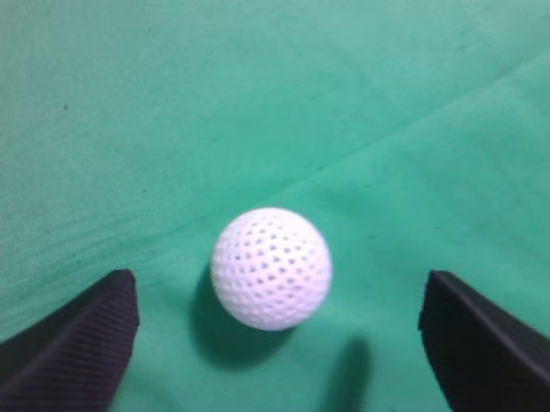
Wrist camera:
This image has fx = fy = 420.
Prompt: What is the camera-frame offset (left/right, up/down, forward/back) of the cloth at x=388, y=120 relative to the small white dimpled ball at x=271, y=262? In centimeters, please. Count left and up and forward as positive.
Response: (-4.7, +5.0, +4.4)

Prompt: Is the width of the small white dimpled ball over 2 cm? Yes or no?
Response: Yes.

